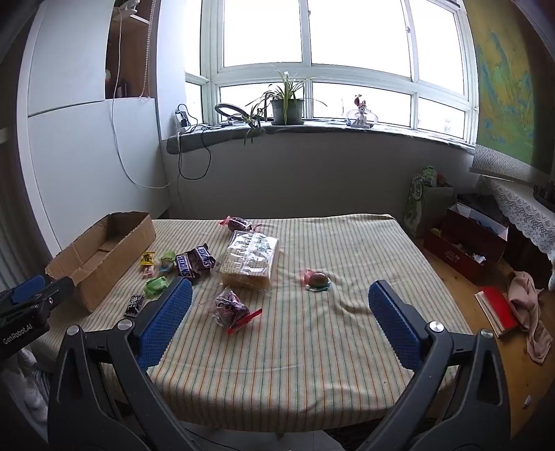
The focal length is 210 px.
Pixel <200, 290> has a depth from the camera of 309 mm.
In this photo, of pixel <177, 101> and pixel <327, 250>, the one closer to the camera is pixel <327, 250>.
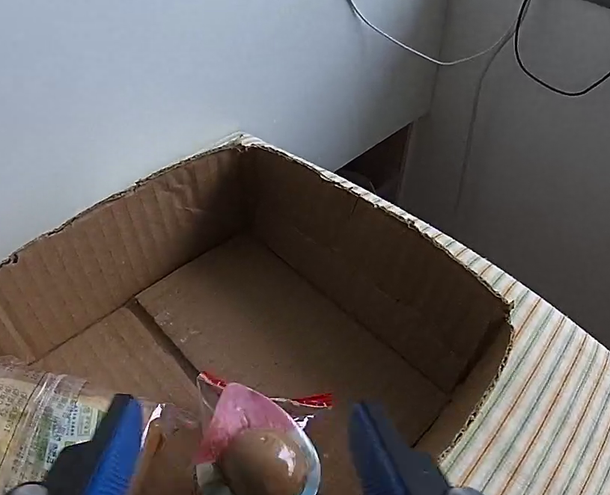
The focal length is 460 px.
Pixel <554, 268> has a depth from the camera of 620 mm.
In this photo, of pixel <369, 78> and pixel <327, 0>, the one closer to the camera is pixel <327, 0>.
